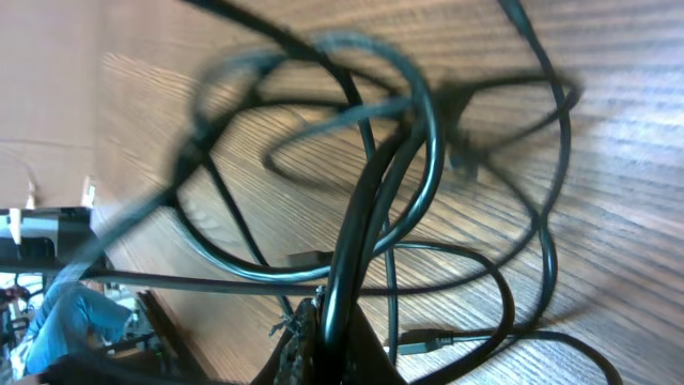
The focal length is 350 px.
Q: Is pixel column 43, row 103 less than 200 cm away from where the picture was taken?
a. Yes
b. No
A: a. Yes
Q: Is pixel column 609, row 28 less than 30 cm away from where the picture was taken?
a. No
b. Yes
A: b. Yes
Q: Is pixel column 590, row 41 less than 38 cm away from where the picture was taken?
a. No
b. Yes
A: b. Yes
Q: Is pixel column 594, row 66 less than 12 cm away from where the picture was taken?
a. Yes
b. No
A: b. No
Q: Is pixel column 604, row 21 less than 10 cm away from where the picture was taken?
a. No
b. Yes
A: a. No
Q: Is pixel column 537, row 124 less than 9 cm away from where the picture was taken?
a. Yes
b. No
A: b. No
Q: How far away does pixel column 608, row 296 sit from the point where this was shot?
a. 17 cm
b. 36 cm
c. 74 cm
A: a. 17 cm
